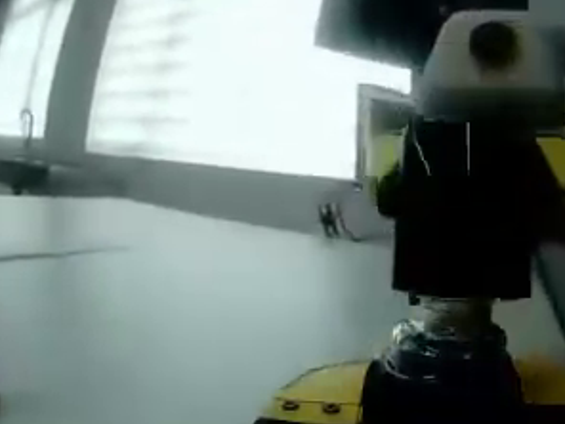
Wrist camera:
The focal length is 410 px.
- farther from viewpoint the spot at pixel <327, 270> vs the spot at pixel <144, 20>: spot at pixel <144, 20>
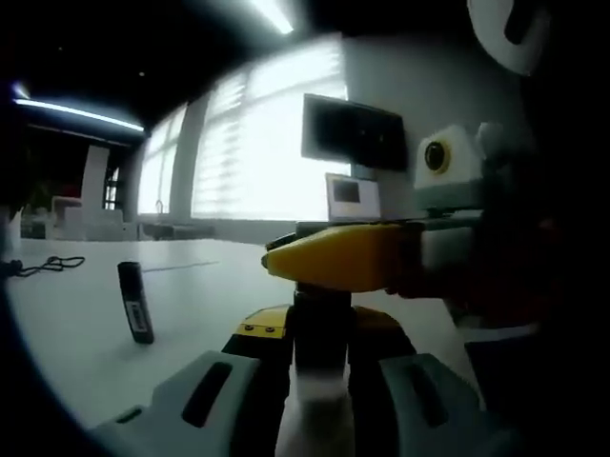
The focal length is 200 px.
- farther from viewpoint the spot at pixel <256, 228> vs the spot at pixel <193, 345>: spot at pixel <256, 228>
